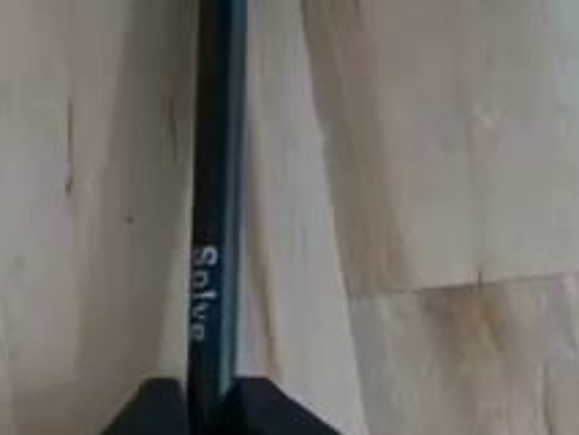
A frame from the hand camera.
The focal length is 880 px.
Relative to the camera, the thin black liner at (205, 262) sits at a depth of 98 mm.
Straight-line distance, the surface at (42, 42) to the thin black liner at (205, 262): 33 mm.
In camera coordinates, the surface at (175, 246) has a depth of 101 mm.
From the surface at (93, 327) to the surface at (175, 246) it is 13 mm.
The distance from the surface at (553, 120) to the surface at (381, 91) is 21 mm.
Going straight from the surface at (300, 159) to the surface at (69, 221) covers 28 mm.
